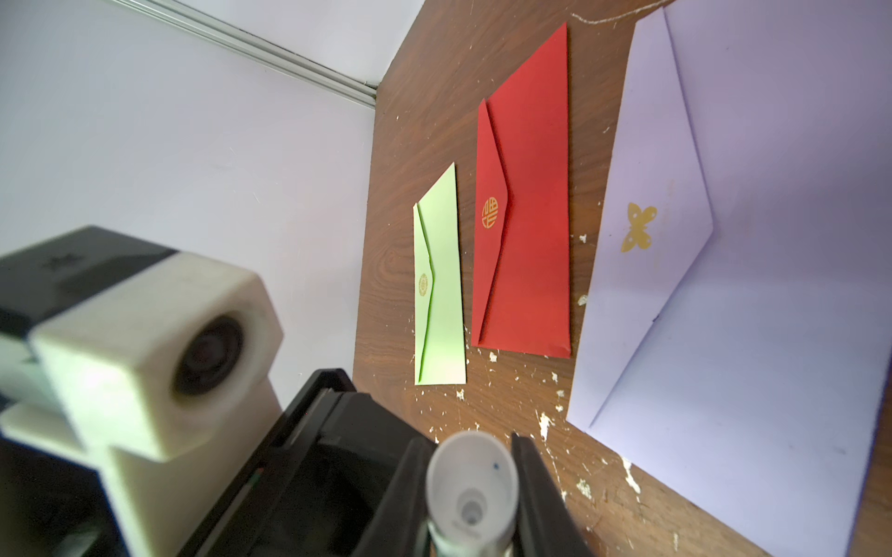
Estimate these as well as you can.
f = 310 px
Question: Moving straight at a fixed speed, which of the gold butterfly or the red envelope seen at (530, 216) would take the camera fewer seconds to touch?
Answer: the gold butterfly

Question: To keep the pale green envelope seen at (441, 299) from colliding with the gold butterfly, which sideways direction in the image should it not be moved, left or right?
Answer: right

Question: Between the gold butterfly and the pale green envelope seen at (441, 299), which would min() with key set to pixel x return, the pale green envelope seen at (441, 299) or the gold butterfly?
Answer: the pale green envelope

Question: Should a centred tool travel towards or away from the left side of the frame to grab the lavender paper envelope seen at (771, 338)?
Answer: away from

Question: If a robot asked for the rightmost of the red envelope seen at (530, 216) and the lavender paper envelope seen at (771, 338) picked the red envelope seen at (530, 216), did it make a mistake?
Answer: yes

